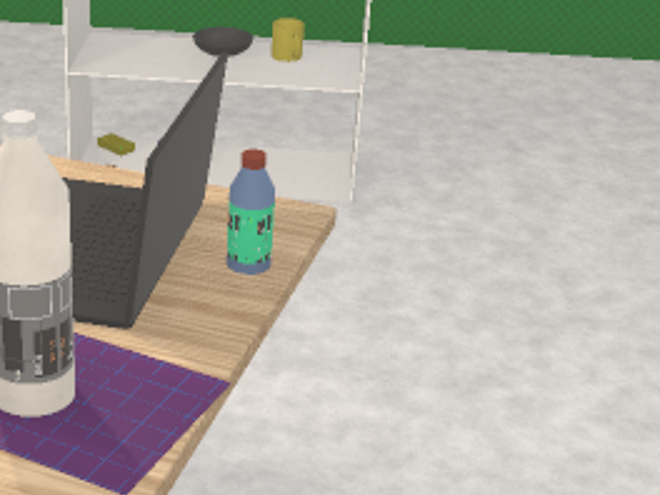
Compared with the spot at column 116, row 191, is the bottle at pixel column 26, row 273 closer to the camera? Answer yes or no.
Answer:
yes
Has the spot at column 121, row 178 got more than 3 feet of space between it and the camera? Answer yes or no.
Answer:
yes
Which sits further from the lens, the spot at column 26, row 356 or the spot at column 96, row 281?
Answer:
the spot at column 96, row 281
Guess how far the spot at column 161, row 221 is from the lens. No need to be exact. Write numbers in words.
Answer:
five feet
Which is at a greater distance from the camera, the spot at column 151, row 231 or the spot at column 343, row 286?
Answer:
the spot at column 343, row 286
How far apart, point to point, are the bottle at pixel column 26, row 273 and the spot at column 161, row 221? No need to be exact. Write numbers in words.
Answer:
one foot
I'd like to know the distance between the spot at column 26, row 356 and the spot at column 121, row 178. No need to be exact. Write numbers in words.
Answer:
two feet
